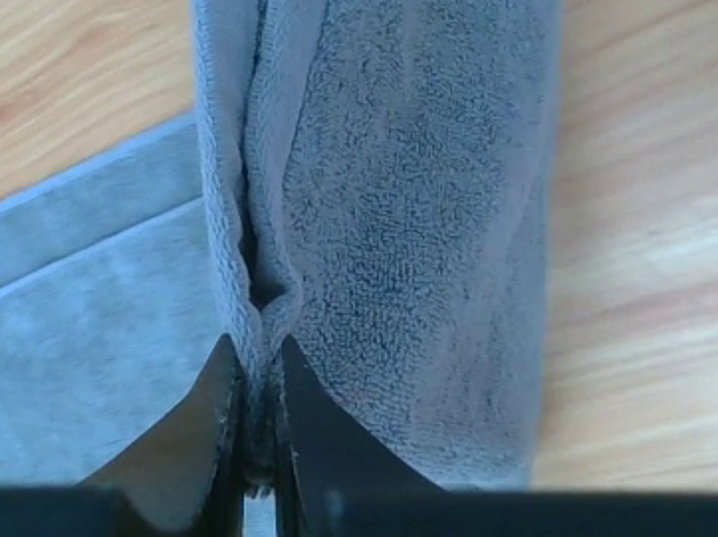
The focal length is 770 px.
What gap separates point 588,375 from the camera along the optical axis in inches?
12.34

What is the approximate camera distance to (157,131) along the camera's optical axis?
33.8 cm

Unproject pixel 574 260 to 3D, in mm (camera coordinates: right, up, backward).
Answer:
(82, 3, -307)

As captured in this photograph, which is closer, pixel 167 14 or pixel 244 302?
pixel 244 302

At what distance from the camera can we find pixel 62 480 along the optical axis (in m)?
0.367

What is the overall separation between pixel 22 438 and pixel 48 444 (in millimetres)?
16

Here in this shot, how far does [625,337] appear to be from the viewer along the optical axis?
12.12 inches

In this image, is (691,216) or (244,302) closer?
(244,302)

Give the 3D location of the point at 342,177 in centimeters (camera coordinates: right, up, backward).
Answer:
(-0.4, 2.1, -18.2)

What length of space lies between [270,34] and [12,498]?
0.476 feet

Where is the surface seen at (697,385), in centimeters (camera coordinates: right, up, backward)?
(12.6, -4.4, -30.5)

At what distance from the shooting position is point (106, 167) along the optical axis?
346 mm

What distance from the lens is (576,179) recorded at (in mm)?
301

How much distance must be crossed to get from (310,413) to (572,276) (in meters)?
0.221

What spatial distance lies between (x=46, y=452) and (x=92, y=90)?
0.179 m

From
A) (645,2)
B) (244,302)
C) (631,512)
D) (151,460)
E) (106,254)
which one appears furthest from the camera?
(106,254)

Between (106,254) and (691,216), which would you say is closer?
(691,216)

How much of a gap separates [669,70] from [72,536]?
0.969 ft

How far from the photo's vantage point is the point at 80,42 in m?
0.341

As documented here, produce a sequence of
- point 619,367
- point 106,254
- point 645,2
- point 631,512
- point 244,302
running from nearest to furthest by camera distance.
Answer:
point 631,512 → point 244,302 → point 645,2 → point 619,367 → point 106,254

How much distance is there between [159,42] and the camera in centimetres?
33.1

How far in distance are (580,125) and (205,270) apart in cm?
16.3

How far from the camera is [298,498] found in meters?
0.078
